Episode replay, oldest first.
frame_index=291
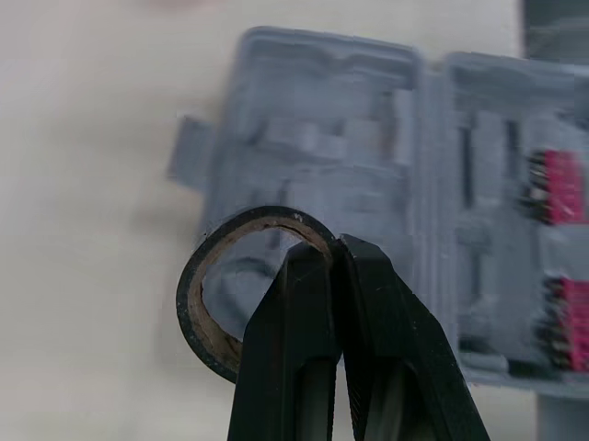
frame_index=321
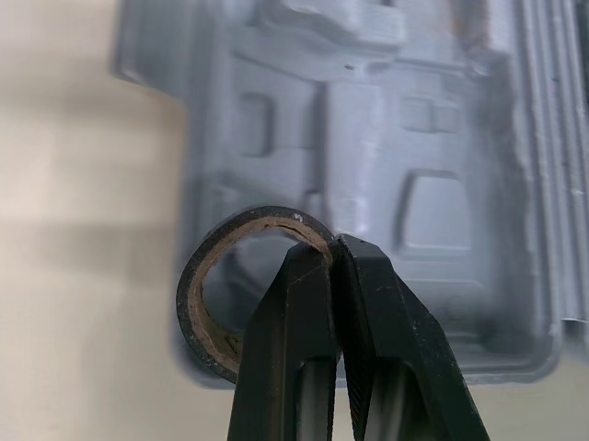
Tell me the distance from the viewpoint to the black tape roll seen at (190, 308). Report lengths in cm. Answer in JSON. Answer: {"value_cm": 8.4}
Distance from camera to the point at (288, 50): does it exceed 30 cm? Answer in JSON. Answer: {"value": false}
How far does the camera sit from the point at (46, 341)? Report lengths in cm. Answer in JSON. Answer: {"value_cm": 10.4}
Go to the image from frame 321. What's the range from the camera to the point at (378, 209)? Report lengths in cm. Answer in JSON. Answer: {"value_cm": 12.2}
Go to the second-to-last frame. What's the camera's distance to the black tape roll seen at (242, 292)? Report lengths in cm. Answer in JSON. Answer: {"value_cm": 18.8}
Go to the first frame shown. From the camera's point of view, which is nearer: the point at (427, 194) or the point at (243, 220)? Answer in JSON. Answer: {"value": "point at (243, 220)"}
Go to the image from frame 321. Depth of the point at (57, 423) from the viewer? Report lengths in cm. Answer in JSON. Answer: {"value_cm": 10.1}
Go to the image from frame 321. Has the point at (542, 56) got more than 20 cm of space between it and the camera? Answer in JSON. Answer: {"value": false}
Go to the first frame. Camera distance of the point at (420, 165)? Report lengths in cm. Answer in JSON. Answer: {"value_cm": 20.7}
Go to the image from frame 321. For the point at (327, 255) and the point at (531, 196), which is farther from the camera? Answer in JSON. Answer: {"value": "point at (531, 196)"}
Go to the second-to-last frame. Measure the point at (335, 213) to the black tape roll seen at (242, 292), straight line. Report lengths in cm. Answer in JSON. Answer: {"value_cm": 6.9}
